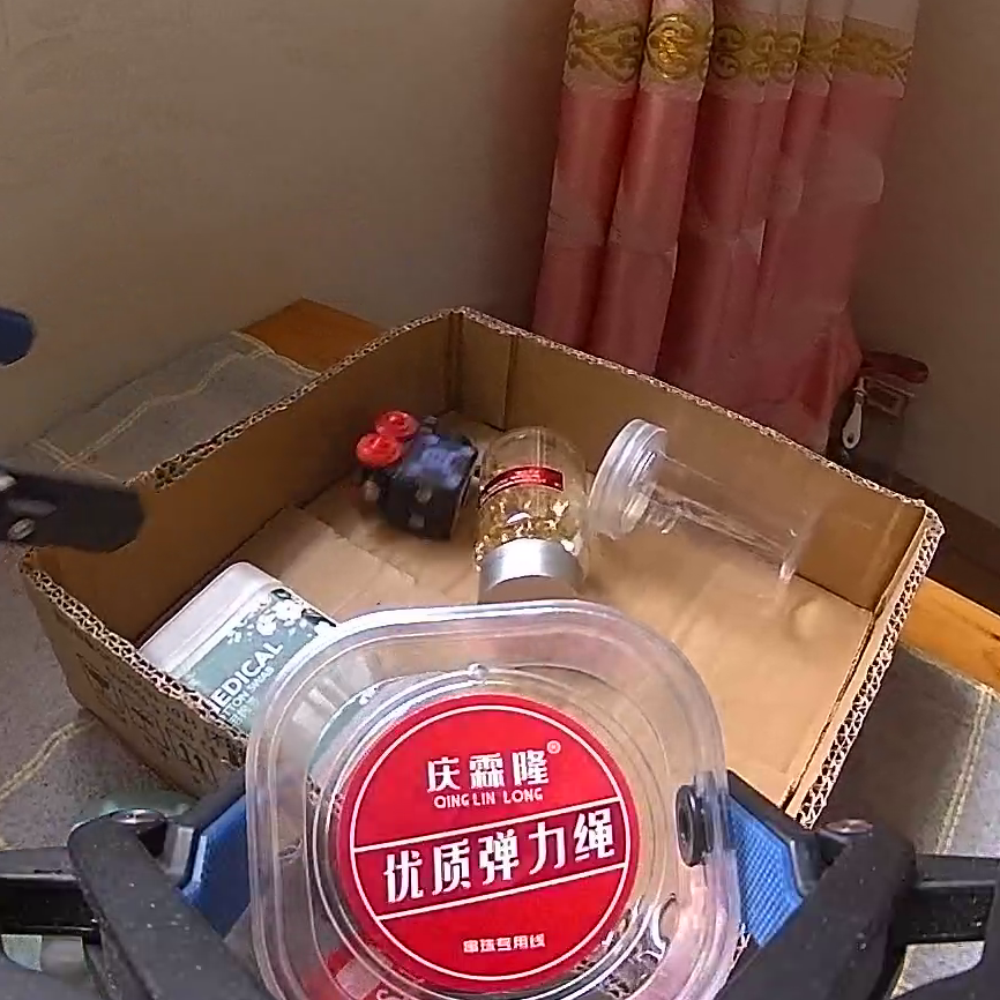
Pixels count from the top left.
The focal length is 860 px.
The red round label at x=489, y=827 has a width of 1.6 inches.
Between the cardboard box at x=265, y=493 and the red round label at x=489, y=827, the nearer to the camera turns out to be the red round label.
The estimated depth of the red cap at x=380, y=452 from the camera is 14.5 inches.
